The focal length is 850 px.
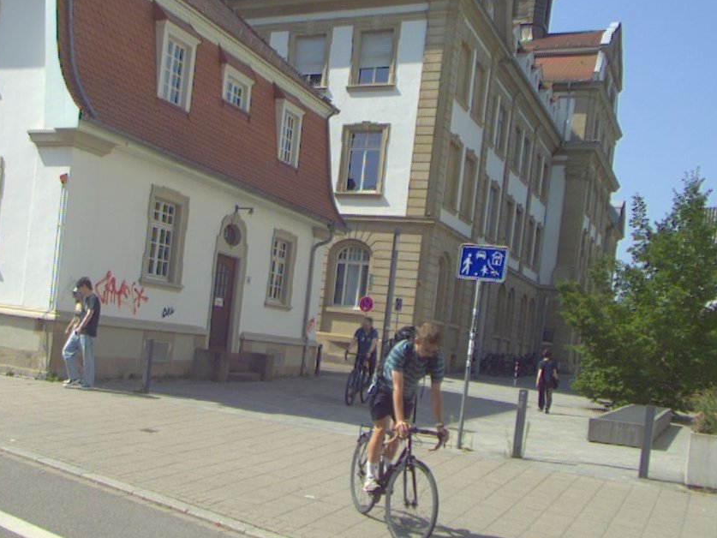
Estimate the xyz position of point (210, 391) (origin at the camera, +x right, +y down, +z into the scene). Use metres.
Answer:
(-2.94, 2.31, 16.38)

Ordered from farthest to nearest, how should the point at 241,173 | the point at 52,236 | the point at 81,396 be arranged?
the point at 241,173 > the point at 52,236 > the point at 81,396

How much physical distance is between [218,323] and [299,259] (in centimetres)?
420

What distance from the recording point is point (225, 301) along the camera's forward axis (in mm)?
20230

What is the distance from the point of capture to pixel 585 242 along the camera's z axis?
202ft

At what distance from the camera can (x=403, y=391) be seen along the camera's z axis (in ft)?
23.3

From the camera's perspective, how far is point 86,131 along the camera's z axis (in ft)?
46.9

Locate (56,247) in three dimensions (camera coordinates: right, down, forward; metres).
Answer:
(-5.34, -0.40, 14.45)

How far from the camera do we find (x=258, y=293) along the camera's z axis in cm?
2134

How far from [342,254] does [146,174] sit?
1986 centimetres

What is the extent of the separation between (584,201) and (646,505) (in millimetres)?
51091

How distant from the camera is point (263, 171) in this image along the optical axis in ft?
69.3

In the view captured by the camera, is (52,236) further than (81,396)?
Yes

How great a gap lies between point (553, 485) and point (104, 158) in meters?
9.86

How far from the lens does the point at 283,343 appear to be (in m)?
22.6

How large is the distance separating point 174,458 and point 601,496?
15.4ft

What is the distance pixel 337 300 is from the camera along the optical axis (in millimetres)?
36445

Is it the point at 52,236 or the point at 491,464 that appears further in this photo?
the point at 52,236

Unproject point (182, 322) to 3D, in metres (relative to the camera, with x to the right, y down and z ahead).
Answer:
(-3.86, 1.11, 18.09)

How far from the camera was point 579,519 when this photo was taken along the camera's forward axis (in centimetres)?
843

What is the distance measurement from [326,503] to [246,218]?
13.4 m

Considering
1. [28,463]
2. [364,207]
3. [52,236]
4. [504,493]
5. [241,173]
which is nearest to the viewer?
[28,463]

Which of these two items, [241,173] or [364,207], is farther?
[364,207]
